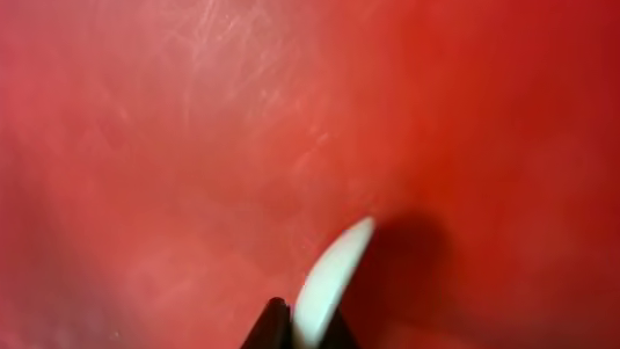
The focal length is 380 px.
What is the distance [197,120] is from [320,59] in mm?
41

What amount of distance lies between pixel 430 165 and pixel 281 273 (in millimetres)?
52

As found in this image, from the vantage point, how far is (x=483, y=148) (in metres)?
0.083

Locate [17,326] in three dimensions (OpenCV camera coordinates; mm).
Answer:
(-133, 69, 166)

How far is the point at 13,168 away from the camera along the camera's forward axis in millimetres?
144

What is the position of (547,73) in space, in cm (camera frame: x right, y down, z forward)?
(4.7, -2.0, 7.6)

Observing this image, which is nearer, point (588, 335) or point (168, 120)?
point (588, 335)

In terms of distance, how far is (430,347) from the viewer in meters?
0.096

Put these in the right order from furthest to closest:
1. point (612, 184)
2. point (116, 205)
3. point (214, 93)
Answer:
1. point (116, 205)
2. point (214, 93)
3. point (612, 184)

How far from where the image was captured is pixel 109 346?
14.5 centimetres

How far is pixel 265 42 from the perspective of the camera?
96 millimetres

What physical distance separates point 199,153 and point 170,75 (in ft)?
0.079

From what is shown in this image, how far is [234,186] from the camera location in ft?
0.355

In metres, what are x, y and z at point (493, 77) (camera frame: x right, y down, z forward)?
(0.038, -0.020, 0.079)

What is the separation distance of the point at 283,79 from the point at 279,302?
0.180ft

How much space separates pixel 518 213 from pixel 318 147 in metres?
0.048

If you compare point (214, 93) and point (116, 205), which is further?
point (116, 205)

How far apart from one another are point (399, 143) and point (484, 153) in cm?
1.9

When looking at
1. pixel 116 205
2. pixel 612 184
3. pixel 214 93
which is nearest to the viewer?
pixel 612 184

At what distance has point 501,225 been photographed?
0.084 metres

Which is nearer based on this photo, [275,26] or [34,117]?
[275,26]

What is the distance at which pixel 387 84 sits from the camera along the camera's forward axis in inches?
3.43

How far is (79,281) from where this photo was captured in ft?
0.471
